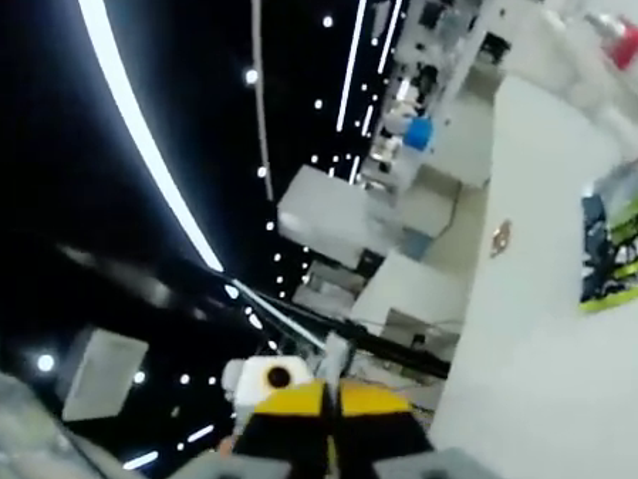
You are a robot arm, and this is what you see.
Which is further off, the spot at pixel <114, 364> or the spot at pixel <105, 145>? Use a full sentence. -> Depth comparison of the spot at pixel <114, 364> and the spot at pixel <105, 145>: the farther is the spot at pixel <114, 364>.
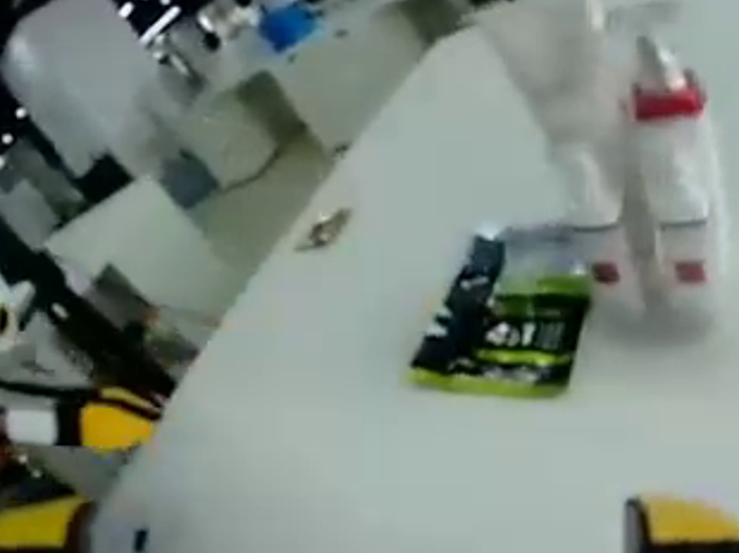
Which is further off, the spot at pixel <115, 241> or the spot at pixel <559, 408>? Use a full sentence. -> Depth comparison of the spot at pixel <115, 241> and the spot at pixel <559, 408>: the farther is the spot at pixel <115, 241>.
